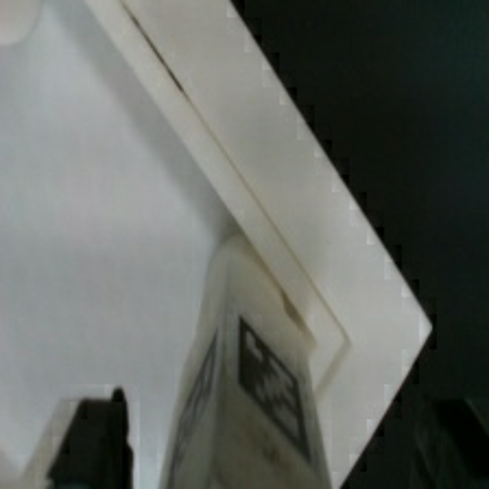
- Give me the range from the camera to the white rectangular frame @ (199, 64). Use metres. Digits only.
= 0.103
